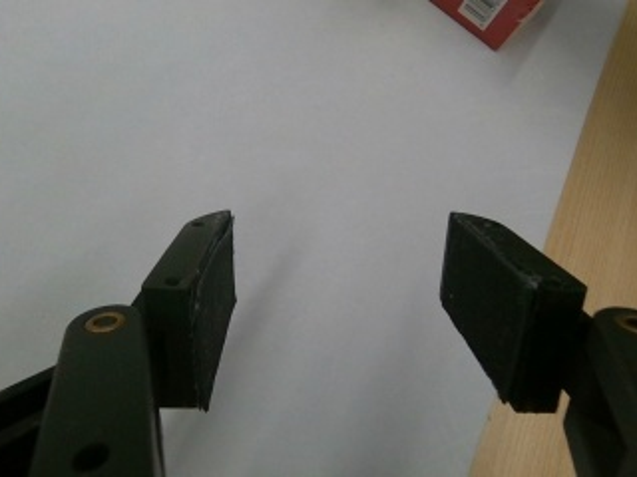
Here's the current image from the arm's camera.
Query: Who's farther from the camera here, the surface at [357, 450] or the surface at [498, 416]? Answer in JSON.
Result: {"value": "surface at [498, 416]"}
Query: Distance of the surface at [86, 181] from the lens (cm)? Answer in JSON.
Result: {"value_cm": 15.6}
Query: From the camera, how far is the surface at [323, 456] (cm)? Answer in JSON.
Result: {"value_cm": 14.6}
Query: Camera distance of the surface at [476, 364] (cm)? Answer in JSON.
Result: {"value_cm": 17.4}
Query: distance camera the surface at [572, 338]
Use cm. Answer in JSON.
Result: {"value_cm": 7.6}
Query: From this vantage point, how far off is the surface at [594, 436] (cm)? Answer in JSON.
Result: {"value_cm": 6.9}
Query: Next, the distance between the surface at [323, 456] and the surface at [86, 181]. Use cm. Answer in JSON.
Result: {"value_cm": 13.0}
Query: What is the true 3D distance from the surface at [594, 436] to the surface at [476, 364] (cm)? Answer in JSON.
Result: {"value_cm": 10.9}
